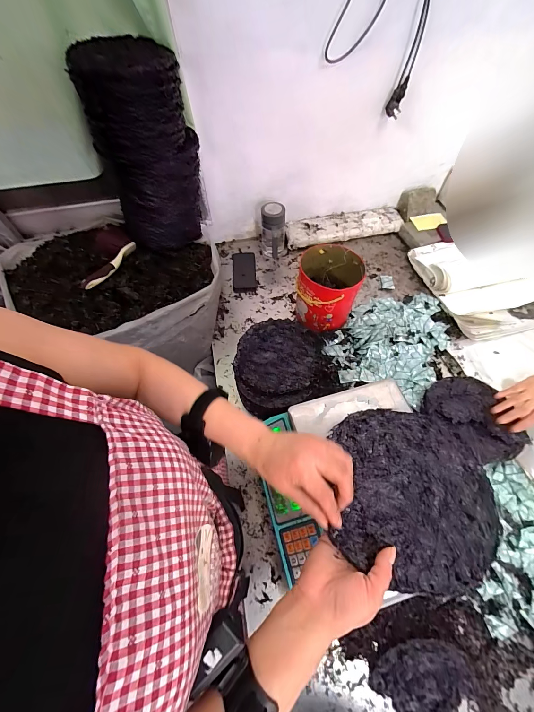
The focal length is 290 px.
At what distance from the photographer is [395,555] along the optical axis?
12.41 inches

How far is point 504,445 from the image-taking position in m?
0.622

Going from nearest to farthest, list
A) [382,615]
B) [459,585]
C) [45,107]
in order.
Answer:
[459,585] → [382,615] → [45,107]

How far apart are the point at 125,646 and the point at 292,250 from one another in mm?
1010

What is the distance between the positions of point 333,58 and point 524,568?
114.9cm

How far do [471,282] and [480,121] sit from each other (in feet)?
1.661

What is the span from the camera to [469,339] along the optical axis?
2.659 ft

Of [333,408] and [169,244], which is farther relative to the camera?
[169,244]

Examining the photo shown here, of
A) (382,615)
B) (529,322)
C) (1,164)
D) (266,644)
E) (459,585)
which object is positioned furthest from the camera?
(529,322)

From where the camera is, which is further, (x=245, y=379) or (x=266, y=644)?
(x=245, y=379)

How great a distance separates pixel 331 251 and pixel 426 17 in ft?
1.755

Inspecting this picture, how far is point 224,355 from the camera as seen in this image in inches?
32.29

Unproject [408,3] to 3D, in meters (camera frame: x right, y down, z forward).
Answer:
(0.300, -0.749, 0.619)

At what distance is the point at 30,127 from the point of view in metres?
0.666

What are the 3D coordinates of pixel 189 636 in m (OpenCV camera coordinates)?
(-0.055, 0.199, 0.207)

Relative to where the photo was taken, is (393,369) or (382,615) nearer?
(382,615)

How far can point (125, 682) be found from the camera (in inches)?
6.61

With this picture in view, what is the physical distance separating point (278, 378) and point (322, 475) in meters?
0.369

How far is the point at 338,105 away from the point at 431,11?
0.794 ft

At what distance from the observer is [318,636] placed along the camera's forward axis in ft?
0.905

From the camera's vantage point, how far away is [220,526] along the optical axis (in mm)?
404

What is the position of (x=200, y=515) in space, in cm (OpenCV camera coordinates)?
(-6.3, 15.2, 27.7)

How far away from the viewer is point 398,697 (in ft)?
1.593
